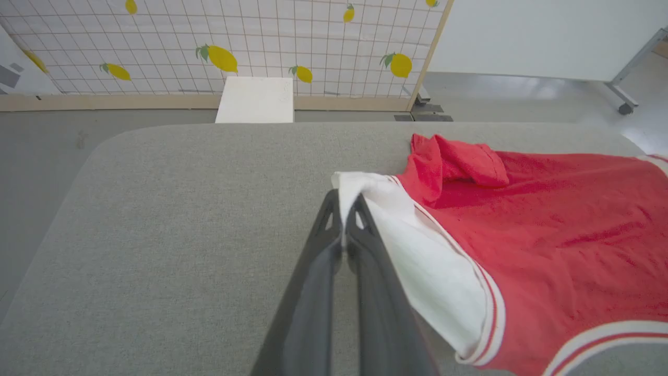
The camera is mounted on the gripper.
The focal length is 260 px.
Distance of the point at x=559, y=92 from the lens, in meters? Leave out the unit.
1.269
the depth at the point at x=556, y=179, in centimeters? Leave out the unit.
31.1
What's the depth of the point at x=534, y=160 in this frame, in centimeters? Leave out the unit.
34.8
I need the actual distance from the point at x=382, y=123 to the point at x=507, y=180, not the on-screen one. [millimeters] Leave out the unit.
228
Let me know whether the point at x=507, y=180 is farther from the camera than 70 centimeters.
no
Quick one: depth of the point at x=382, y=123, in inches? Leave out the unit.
18.9
